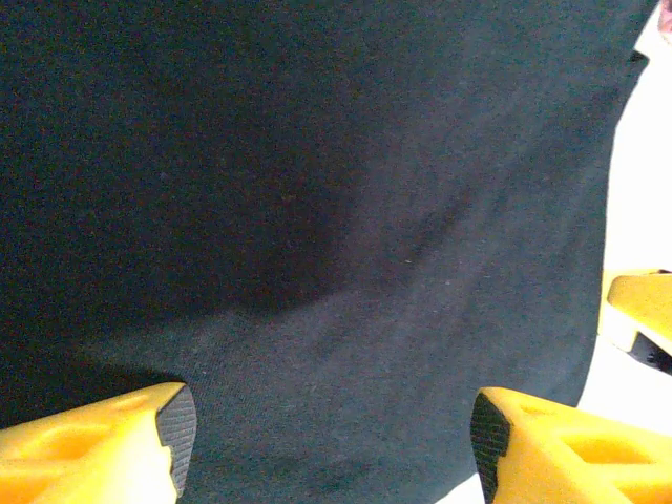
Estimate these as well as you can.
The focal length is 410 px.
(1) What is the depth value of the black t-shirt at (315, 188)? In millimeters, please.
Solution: 114 millimeters
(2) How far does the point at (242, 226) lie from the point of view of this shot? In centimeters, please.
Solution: 10.3 centimeters
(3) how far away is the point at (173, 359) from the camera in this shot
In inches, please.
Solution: 3.9 inches
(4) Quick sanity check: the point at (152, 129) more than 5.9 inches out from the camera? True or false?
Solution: false
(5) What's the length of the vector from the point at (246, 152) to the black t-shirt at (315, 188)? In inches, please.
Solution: 0.9 inches
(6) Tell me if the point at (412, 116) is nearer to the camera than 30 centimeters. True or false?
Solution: true
